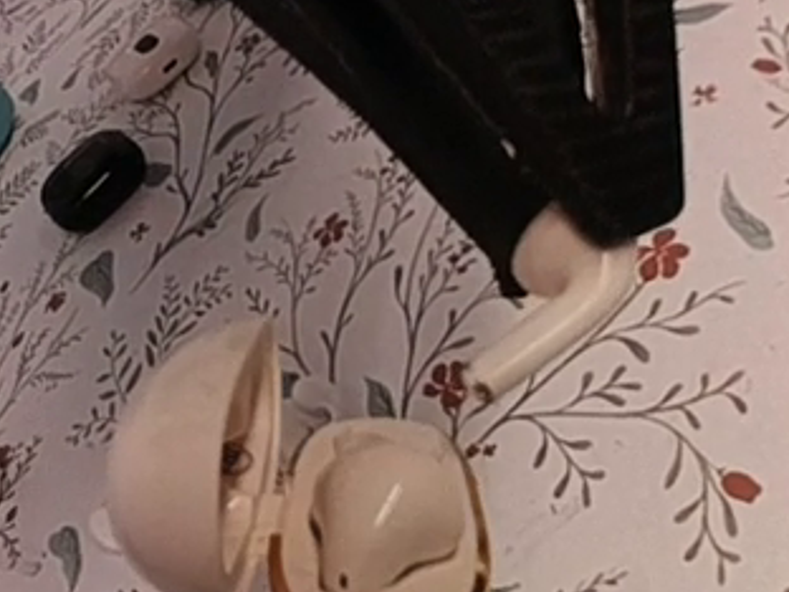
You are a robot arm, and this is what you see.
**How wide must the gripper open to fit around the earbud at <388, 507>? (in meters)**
0.015 m.

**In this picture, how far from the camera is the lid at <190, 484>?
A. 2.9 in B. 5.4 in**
A

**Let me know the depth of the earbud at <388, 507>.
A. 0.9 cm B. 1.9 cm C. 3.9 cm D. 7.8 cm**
D

